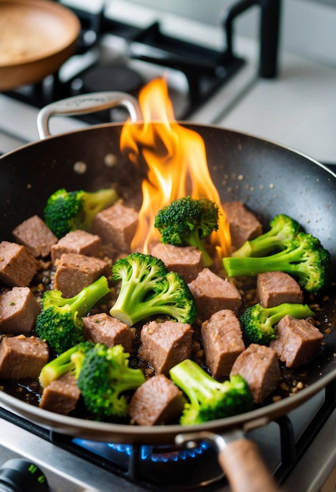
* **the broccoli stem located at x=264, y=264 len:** 6.0 cm
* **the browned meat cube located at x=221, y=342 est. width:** 2.9 cm
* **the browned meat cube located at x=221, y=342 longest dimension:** 4.7 cm
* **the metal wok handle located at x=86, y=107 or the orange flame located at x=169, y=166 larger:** the orange flame
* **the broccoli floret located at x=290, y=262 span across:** 3.7 cm
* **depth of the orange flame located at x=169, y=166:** 69.9 cm
